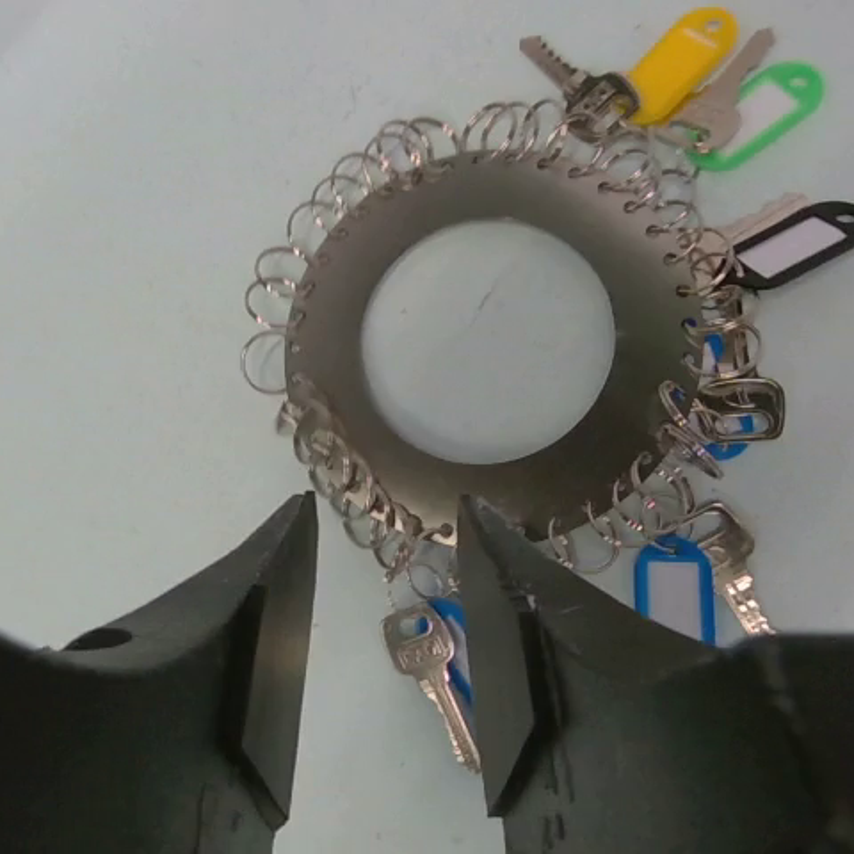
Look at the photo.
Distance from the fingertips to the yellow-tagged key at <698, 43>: 0.214 metres.
